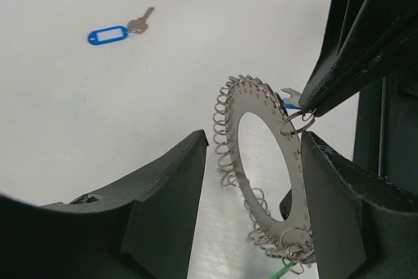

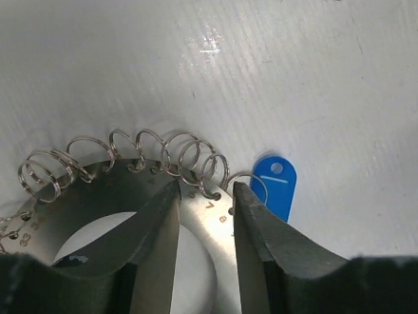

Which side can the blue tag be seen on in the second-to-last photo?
left

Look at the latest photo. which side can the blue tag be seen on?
right

